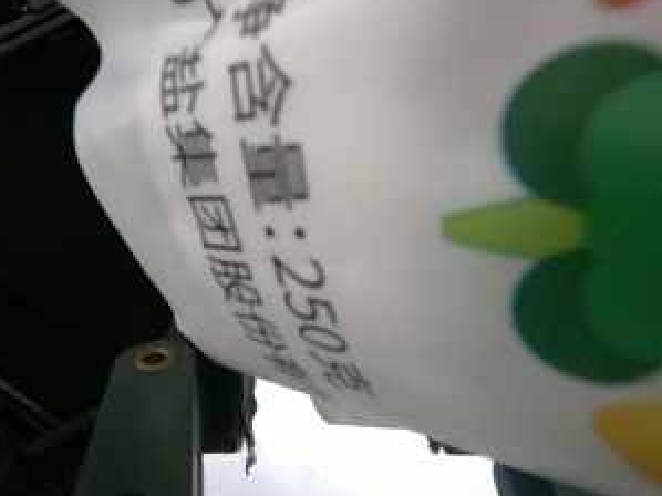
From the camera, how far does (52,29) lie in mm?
741

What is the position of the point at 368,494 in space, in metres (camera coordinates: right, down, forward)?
(0.015, 0.103, 0.202)

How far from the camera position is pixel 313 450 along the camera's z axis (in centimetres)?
23.3

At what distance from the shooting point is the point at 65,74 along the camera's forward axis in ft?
2.569

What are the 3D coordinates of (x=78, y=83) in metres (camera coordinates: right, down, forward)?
(-0.438, -0.287, 0.794)

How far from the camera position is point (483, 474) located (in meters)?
0.189

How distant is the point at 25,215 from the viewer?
0.852m

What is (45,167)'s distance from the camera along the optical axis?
32.72 inches

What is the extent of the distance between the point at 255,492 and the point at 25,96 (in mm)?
832

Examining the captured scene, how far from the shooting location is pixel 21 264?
34.79 inches

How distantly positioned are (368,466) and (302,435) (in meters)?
0.045

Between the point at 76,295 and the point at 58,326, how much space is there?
83mm

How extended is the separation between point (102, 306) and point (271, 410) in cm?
82.5

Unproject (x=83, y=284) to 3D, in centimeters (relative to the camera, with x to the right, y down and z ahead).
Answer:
(-50.6, 7.4, 93.4)

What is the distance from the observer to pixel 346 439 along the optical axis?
0.230 m

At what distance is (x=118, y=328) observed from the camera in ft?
3.254
